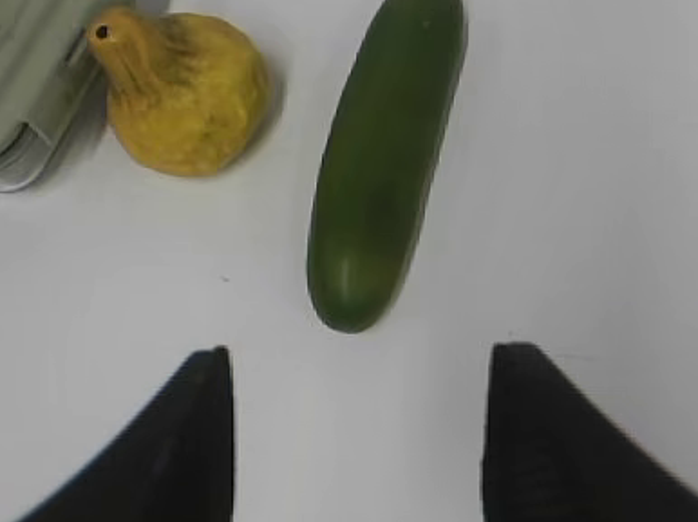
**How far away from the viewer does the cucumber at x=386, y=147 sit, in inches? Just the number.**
14.4

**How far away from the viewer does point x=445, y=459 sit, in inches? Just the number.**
13.9

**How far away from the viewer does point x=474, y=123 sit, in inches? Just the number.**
16.1

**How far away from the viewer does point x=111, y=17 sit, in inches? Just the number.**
13.5

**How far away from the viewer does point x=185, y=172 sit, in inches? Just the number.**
15.3

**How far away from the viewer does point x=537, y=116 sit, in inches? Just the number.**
16.0

